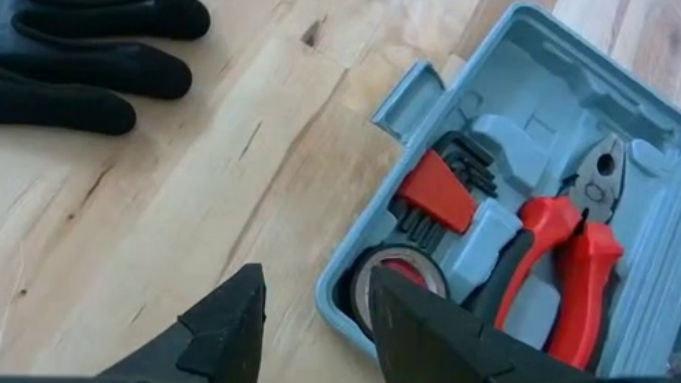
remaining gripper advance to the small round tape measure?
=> 3 inches
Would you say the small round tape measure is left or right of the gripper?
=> right
